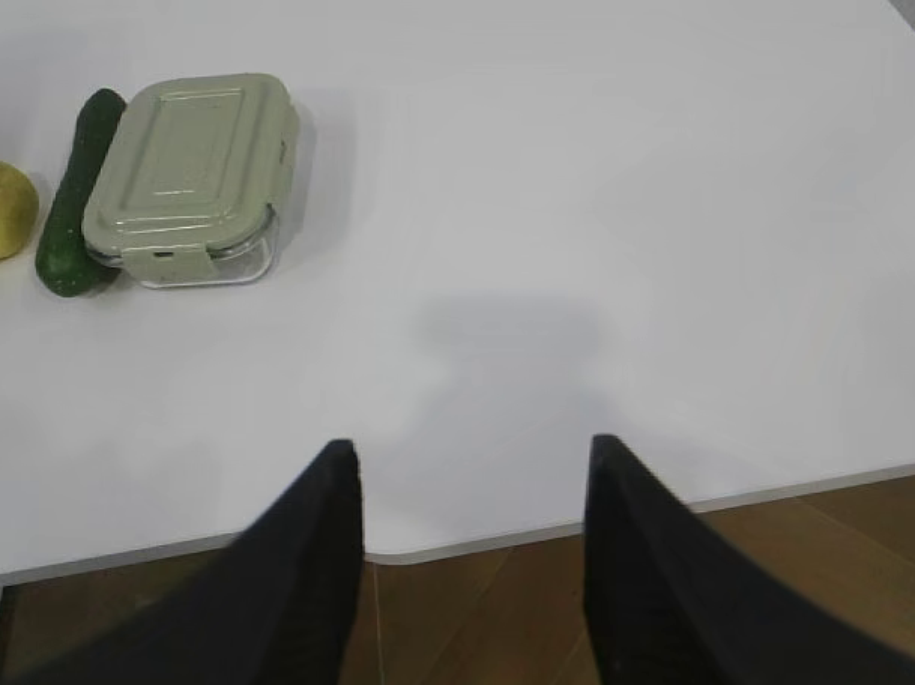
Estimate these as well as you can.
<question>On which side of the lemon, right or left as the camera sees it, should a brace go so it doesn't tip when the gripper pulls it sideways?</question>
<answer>right</answer>
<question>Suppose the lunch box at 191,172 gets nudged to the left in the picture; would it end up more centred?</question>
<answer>no</answer>
